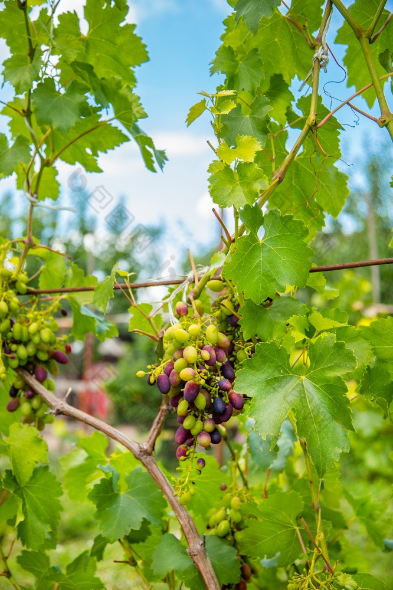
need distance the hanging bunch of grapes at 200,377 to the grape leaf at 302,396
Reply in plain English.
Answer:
From the hanging bunch of grapes at 200,377 to the grape leaf at 302,396 it is 10.0 cm.
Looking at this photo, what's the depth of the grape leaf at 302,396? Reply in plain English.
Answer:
The depth of the grape leaf at 302,396 is 75.7 cm.
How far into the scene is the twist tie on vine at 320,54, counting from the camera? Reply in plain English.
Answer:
In this image, the depth of the twist tie on vine at 320,54 is roughly 83.5 cm.
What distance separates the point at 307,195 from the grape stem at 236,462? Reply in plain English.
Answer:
A string stretched from the point at 307,195 to the grape stem at 236,462 would measure 34.9 cm.
